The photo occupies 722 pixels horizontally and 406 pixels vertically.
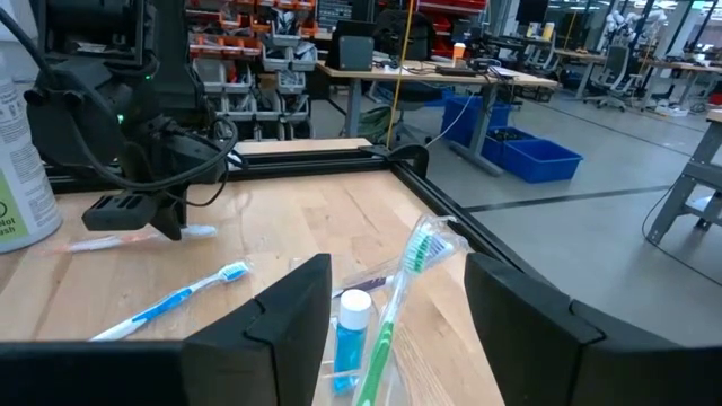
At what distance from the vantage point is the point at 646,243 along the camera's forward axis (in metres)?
2.235

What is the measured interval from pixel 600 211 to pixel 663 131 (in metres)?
3.242

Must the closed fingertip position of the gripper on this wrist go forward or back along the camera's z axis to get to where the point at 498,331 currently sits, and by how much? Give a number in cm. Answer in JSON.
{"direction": "back", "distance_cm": 2.4}

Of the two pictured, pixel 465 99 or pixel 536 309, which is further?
pixel 465 99

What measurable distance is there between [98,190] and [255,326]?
2.008 ft

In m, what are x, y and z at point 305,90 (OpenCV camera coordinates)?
(-0.336, -0.666, 2.133)

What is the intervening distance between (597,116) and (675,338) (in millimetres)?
4326

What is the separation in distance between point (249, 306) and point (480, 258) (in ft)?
0.201

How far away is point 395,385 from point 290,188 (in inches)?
15.12

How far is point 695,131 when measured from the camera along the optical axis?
4.797 m

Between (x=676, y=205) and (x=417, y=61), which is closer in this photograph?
(x=676, y=205)

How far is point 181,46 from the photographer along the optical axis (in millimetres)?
580

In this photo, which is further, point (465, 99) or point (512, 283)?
point (465, 99)

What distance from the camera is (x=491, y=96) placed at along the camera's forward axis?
9.234 ft

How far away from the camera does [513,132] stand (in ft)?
10.647

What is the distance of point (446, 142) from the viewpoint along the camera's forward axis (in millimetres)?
3409

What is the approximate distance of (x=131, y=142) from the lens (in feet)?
1.138

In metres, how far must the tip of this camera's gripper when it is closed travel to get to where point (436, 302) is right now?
0.324

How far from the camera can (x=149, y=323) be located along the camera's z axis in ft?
1.140

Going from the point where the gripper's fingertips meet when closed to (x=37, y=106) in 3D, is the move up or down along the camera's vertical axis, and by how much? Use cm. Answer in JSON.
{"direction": "up", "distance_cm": 9.0}

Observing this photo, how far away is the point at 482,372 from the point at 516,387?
0.293 metres

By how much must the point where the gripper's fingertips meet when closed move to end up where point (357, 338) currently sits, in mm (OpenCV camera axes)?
(-15, 79, 156)

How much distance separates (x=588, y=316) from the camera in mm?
67

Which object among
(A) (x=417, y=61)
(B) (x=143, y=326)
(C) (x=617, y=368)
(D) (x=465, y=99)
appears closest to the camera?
(C) (x=617, y=368)

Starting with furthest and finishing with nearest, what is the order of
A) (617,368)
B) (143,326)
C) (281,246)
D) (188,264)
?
(281,246) → (188,264) → (143,326) → (617,368)

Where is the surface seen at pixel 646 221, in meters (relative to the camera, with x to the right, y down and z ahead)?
(1.946, 0.116, 2.474)

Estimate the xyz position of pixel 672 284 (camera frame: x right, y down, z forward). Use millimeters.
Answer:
(1616, 417, 1882)
